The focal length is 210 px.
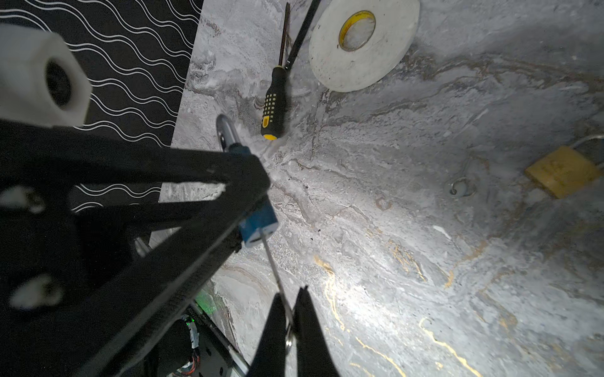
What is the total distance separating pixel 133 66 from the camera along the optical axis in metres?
0.45

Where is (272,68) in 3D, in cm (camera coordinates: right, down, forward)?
(-2.8, -16.0, 31.5)

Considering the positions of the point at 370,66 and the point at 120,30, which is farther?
the point at 120,30

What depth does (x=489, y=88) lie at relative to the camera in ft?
0.56

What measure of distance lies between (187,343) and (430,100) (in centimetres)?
43.3

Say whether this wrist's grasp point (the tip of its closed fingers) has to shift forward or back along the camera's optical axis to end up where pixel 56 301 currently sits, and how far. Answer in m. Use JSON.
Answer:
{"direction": "back", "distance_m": 0.048}

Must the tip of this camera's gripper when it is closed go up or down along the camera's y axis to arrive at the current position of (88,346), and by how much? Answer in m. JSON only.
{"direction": "up", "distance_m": 0.020}

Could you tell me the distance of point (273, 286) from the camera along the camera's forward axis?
27.3 cm

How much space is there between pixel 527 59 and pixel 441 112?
2.35 inches

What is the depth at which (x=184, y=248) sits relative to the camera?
61 millimetres

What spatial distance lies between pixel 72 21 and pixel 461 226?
2.082ft

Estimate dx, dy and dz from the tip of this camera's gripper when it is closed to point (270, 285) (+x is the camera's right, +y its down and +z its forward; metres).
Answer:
(-0.026, 0.074, 0.182)

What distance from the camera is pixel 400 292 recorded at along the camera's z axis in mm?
191

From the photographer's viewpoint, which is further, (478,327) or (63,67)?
(478,327)

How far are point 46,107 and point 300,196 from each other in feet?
0.70

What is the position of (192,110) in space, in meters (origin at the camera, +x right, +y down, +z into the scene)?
(-0.204, -0.141, 0.437)

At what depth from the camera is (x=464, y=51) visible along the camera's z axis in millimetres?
181

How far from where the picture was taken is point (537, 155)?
5.93 inches

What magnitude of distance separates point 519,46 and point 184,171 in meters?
0.25

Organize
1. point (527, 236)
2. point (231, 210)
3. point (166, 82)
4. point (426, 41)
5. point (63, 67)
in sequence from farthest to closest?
point (166, 82) → point (426, 41) → point (527, 236) → point (63, 67) → point (231, 210)

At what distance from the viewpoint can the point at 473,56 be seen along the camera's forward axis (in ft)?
0.58

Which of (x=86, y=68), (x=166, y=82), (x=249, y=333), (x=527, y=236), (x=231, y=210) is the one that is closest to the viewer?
(x=231, y=210)

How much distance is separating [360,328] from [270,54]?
1.154 ft

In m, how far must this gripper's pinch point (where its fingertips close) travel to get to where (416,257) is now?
0.14

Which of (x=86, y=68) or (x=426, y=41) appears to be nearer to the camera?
(x=426, y=41)

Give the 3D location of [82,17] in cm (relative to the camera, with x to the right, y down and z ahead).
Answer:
(-37.5, -27.9, 37.8)

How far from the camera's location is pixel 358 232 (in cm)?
21.8
